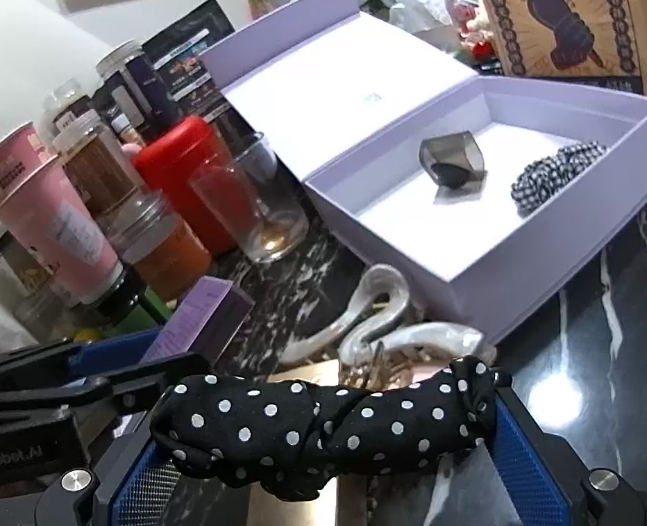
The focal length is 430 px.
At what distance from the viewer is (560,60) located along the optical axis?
318mm

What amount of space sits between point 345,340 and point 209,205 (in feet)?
0.72

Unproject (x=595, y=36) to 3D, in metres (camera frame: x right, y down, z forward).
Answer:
(0.231, -0.197, 0.275)

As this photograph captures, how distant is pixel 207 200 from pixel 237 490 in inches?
10.06

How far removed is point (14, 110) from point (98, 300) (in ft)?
0.97

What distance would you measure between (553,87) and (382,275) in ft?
0.80

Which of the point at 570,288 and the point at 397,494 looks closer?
the point at 397,494

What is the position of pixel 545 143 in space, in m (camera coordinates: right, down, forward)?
(0.204, -0.112, 0.346)

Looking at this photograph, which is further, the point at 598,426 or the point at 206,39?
the point at 206,39

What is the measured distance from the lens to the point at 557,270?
0.723ft

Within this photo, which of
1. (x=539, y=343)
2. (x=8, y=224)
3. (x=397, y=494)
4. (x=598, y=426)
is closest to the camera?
(x=598, y=426)

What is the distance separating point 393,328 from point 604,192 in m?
0.15

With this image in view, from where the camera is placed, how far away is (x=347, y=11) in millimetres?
510

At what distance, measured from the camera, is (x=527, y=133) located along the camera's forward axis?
373 mm

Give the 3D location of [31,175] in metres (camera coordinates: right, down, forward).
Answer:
(-0.255, -0.077, 0.304)

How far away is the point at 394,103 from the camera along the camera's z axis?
40.4cm

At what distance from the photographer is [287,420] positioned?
9.0cm

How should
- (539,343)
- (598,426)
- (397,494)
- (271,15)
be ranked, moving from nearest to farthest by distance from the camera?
(598,426) → (397,494) → (539,343) → (271,15)

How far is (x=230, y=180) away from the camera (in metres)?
0.37

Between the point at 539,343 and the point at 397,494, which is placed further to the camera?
the point at 539,343

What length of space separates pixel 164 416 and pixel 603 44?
0.40 metres

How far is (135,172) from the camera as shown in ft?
1.41

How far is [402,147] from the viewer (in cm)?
40.2
